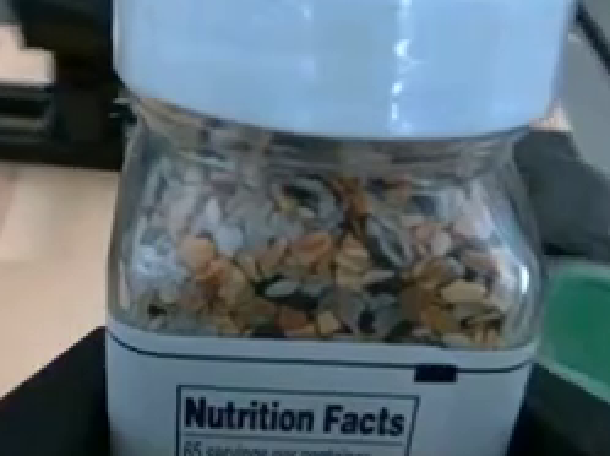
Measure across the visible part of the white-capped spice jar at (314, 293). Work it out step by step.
True size ≈ 4.1 cm
Endpoints: (109, 289), (540, 299)
Apparent size = √((540 - 109)² + (299 - 289)²) = 431 px
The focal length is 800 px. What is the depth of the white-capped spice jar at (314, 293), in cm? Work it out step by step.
Depth = focal length × true size / apparent size = 800 × 4.1 / 431 = 7.6 cm
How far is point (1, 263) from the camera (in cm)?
50.8
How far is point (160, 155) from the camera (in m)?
0.075
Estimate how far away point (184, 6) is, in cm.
6.5
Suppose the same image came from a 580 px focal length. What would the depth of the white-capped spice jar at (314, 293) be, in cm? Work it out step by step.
Depth = focal length × true size / apparent size = 580 × 4.1 / 431 = 5.5 cm
